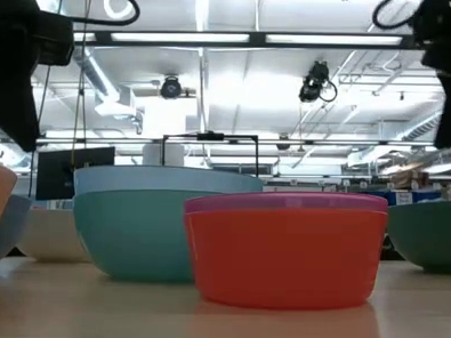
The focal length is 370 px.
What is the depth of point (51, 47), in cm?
39.2
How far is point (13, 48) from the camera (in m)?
0.33
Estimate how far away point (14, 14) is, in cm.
29.3
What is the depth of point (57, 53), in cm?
40.3
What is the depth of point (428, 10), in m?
0.35
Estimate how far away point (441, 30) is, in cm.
35.3
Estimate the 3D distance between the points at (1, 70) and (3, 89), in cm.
2.0
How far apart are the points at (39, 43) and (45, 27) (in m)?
0.02
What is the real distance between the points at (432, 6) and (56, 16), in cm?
36.6
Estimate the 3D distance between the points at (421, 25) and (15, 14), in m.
0.36
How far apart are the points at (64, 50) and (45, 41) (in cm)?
2.3
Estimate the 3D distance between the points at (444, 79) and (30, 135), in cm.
39.1
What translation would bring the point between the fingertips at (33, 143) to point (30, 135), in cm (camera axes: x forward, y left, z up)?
-2.1, -0.7, 0.4
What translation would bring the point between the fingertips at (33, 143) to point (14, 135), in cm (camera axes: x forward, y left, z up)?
0.9, 2.4, 1.0
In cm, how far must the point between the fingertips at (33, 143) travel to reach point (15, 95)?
4.9
